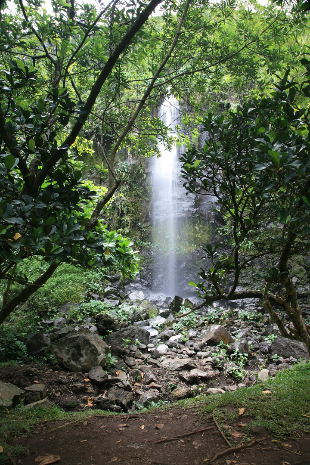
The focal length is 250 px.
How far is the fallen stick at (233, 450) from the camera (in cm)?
171.8
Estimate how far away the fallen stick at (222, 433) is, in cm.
190.4
